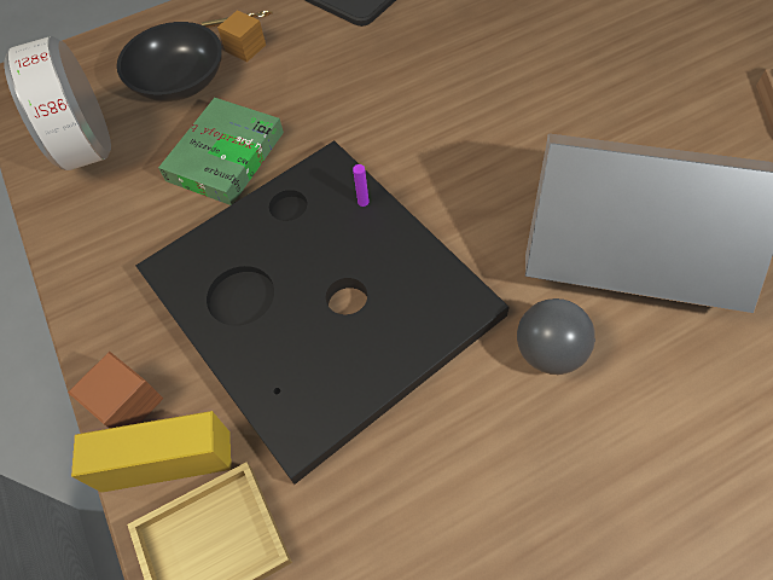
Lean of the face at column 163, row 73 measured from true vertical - 89°
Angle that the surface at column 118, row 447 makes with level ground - 0°
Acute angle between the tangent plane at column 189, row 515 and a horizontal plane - 0°
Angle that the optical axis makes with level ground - 60°
